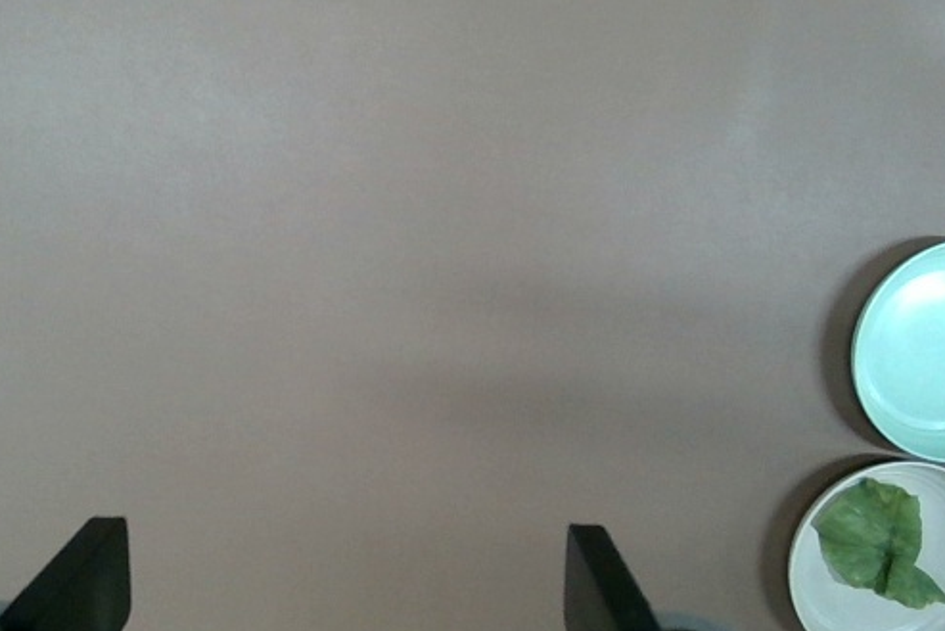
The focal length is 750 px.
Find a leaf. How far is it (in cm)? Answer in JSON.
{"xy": [869, 530], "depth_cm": 65.6}
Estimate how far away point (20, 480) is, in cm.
63.9
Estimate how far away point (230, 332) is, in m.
0.632
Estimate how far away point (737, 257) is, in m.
0.644
